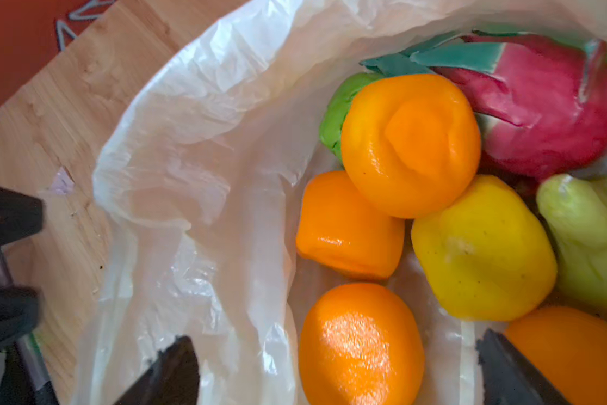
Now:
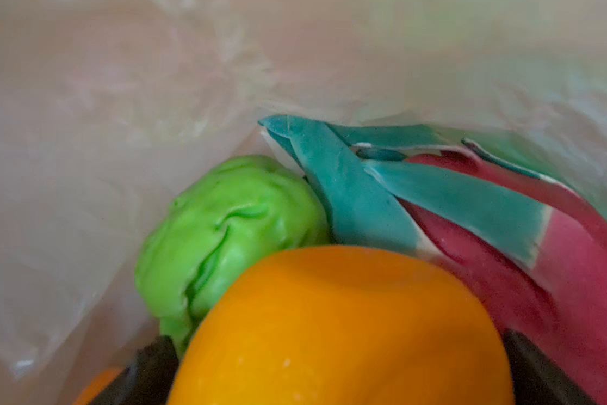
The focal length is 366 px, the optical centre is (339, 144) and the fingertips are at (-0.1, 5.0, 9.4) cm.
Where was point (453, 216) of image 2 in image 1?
[453, 64]
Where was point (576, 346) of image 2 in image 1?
[521, 101]
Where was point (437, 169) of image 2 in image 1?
[447, 46]
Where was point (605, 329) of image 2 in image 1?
[537, 90]
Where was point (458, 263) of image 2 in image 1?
[460, 84]
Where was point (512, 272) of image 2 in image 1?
[485, 78]
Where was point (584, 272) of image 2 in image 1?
[523, 67]
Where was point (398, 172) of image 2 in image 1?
[426, 55]
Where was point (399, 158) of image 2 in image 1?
[430, 50]
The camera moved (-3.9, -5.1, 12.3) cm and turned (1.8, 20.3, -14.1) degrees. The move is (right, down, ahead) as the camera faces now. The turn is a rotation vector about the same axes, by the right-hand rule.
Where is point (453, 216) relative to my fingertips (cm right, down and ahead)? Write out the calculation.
In image 1: (453, 64)
Lens distortion: small, but non-square pixels can throw off triangulation
Depth: about 11.5 cm
Right of the camera: about 3.6 cm
Down from the camera: about 2.1 cm
From the fingertips = (right, down, depth) - fingertips = (3.6, 2.1, 11.5) - (-0.1, 5.0, 9.4) = (3.7, -2.9, 2.1) cm
Is that point where the fingertips would close? no
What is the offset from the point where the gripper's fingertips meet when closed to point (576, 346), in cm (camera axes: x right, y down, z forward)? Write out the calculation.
In image 1: (521, 101)
Lens distortion: small, but non-square pixels can throw off triangulation
Depth: about 10.1 cm
Right of the camera: about 6.6 cm
Down from the camera: about 5.2 cm
From the fingertips = (right, down, depth) - fingertips = (6.6, 5.2, 10.1) - (-0.1, 5.0, 9.4) = (6.7, 0.2, 0.7) cm
Is that point where the fingertips would close? no
